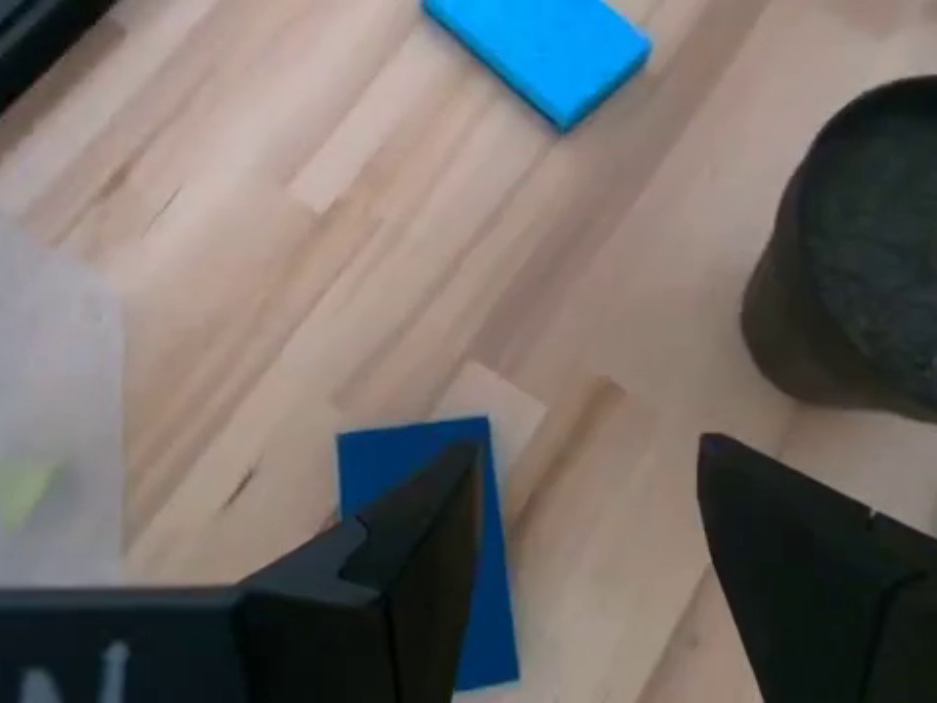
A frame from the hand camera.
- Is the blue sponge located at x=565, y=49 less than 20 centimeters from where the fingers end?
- no
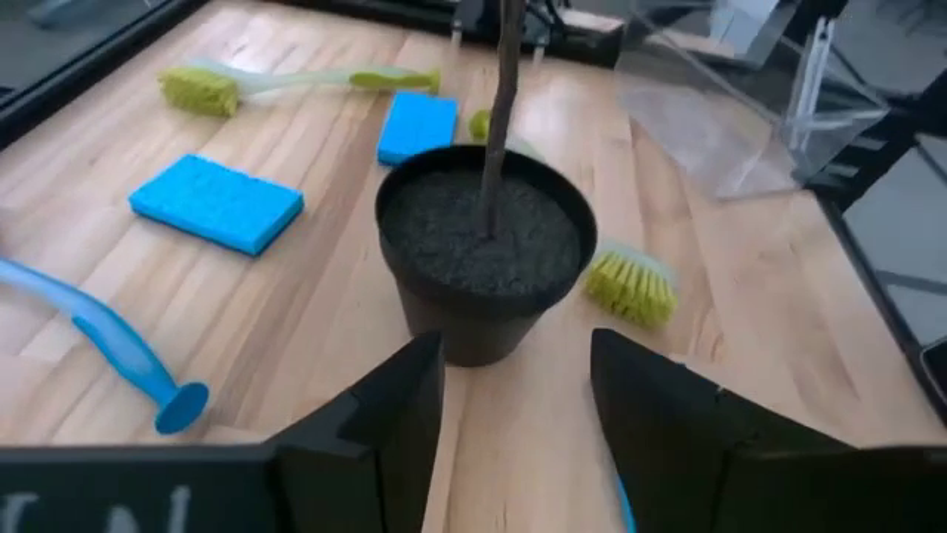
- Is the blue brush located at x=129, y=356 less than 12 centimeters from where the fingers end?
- no
